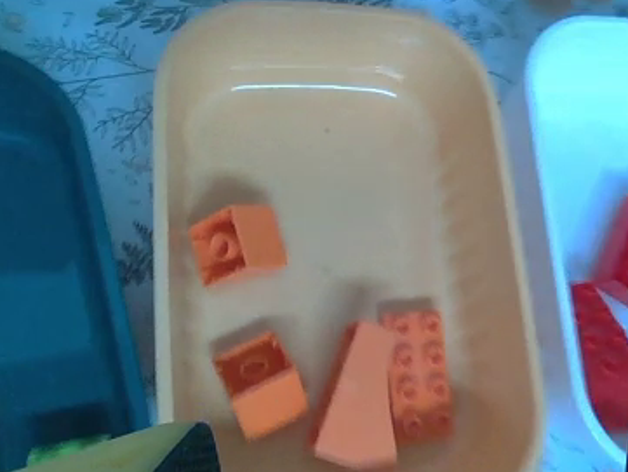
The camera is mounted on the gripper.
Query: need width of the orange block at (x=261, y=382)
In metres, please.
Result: Looks like 0.030 m.
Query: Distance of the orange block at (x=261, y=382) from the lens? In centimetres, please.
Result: Looks like 30.1 cm.
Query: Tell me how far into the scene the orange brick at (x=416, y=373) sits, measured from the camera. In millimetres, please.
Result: Its depth is about 342 mm.
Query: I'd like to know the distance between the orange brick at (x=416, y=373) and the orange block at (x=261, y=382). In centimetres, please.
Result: That's roughly 8.1 cm.
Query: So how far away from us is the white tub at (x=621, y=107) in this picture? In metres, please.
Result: The white tub at (x=621, y=107) sits about 0.443 m away.
